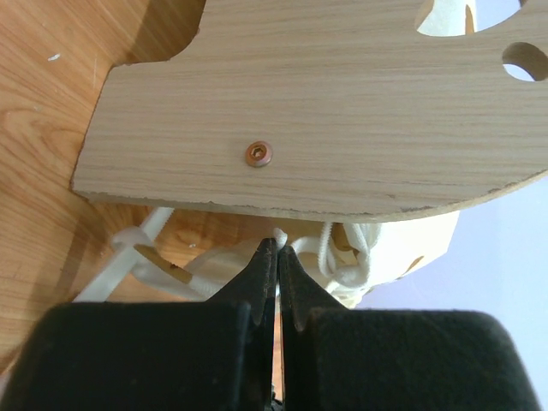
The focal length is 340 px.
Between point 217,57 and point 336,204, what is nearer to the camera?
point 336,204

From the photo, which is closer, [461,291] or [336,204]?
[336,204]

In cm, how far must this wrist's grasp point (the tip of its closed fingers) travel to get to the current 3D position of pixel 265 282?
5.3

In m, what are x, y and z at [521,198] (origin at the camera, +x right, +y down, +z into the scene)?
(0.572, -0.024, 0.780)

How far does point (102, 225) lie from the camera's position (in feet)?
0.610

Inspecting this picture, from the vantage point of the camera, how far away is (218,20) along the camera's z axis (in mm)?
172

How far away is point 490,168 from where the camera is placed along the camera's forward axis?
11.6cm

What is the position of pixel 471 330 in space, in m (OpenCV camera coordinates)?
(0.019, 0.012, 0.033)

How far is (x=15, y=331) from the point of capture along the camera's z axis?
0.144 m

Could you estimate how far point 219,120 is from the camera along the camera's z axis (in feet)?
0.497

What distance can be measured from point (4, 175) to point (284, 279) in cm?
12.4

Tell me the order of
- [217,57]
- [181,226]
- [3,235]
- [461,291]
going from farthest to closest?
[461,291], [181,226], [217,57], [3,235]

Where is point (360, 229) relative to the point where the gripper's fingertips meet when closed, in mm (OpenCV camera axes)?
(38, -9, 4)

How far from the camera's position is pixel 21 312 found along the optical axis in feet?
0.477

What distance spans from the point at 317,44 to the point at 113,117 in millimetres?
108

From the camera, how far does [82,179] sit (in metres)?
0.163

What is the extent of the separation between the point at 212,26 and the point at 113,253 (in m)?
0.138

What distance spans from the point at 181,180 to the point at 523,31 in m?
0.150

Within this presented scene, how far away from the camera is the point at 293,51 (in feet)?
0.503

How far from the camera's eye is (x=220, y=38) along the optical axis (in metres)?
0.168

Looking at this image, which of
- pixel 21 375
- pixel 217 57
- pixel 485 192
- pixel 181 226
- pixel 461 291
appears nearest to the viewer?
pixel 21 375

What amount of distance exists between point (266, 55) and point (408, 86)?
0.218 ft

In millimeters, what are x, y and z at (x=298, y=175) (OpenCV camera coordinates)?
(8, -13, 133)

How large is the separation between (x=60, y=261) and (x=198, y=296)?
0.069 metres

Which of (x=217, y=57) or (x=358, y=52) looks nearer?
(x=358, y=52)

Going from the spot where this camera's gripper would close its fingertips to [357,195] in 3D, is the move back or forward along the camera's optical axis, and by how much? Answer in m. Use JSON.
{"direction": "back", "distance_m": 0.025}

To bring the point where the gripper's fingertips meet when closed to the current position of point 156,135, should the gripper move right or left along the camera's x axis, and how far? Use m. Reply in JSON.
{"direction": "left", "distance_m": 0.058}
